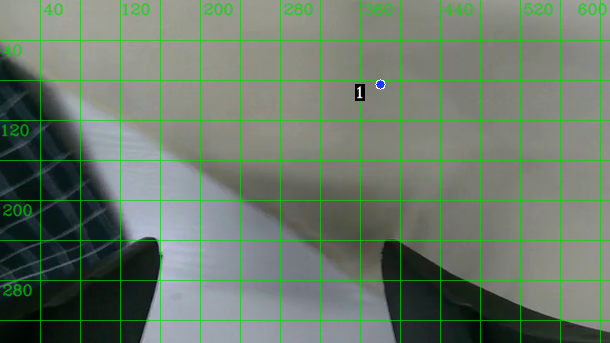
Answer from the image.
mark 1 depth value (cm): 20.3
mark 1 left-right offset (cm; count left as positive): -5.3
